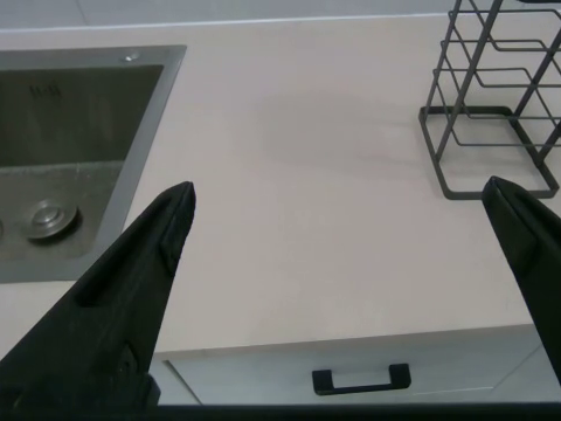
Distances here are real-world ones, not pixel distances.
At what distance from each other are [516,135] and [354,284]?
28.1cm

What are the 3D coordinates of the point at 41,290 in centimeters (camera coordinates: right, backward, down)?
(-19.4, -32.7, 6.6)

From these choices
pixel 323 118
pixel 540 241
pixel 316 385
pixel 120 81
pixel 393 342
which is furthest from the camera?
pixel 120 81

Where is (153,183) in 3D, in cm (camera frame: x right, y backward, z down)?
(-12.9, -40.3, -2.8)

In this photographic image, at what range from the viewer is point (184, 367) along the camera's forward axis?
30.1 centimetres

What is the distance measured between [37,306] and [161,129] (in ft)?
0.77

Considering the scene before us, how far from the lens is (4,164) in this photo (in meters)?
0.69

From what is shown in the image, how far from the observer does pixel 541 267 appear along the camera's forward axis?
0.09 m

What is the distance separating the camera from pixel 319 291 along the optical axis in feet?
0.99

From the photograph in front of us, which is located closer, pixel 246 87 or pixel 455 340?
pixel 455 340

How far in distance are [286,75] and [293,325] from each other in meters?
0.37

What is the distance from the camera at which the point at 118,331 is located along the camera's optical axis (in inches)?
3.05

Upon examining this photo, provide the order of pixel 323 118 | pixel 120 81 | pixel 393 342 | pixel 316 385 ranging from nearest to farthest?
pixel 393 342, pixel 316 385, pixel 323 118, pixel 120 81

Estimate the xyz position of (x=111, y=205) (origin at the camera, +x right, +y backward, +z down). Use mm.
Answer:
(-163, -384, -5)

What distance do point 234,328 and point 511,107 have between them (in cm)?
42.6

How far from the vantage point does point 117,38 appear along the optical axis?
651mm

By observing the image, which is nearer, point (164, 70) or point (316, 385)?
point (316, 385)

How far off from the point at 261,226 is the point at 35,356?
0.28 meters

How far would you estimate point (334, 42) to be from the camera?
0.59 meters

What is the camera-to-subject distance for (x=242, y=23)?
2.164ft

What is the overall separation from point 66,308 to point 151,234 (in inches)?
1.05

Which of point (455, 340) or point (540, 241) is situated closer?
point (540, 241)

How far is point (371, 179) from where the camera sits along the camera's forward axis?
385 millimetres
